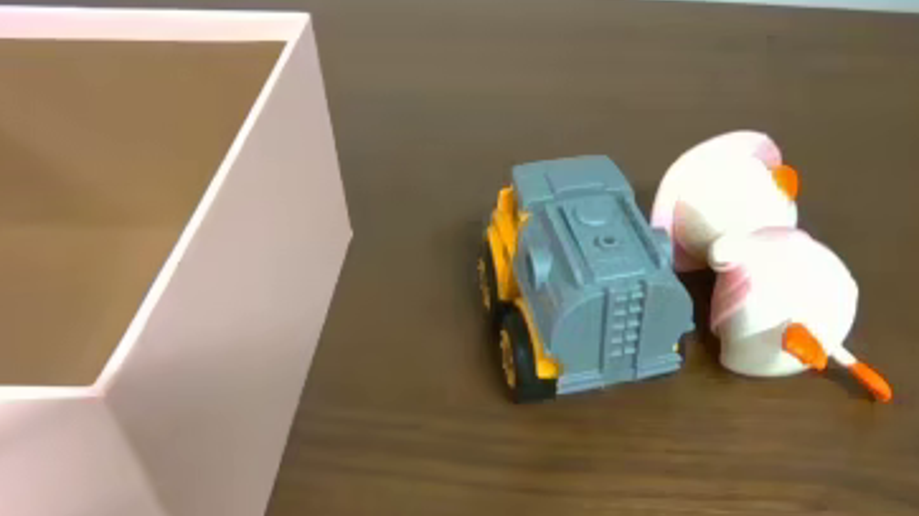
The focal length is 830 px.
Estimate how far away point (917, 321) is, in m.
0.346
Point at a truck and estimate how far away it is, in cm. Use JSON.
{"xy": [580, 311], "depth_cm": 25.7}
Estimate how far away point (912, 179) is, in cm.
42.5
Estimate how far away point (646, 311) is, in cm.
26.4
